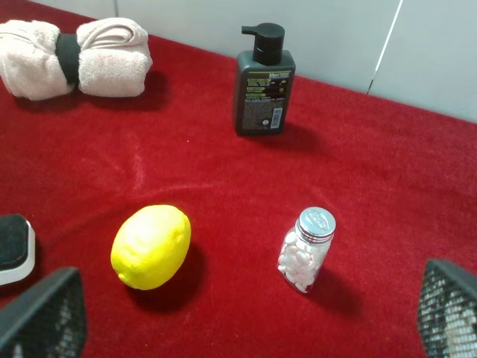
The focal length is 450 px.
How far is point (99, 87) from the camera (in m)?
0.574
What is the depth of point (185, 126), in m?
0.571
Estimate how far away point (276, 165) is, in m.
0.538
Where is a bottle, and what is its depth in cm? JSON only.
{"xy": [265, 68], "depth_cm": 50.5}
